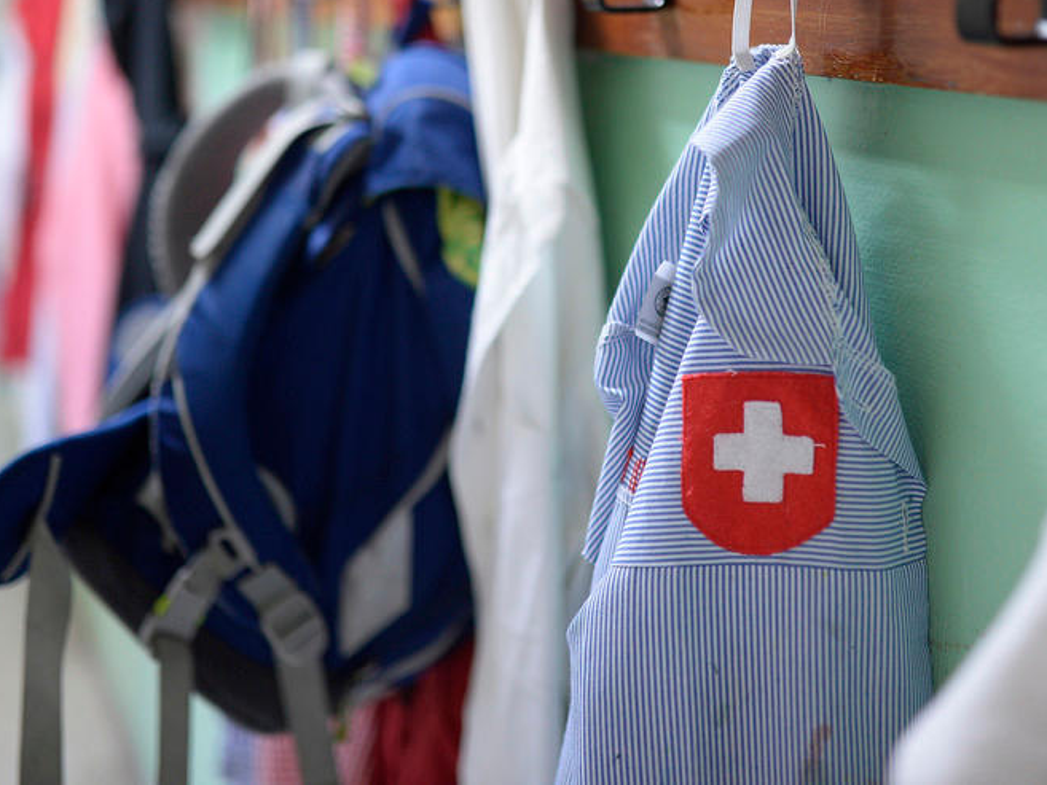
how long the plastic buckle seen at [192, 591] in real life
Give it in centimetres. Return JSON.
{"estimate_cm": 7.6}
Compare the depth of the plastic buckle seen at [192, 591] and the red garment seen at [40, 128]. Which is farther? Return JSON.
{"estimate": "red garment"}
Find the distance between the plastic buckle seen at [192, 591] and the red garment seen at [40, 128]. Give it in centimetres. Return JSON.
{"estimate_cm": 124.1}
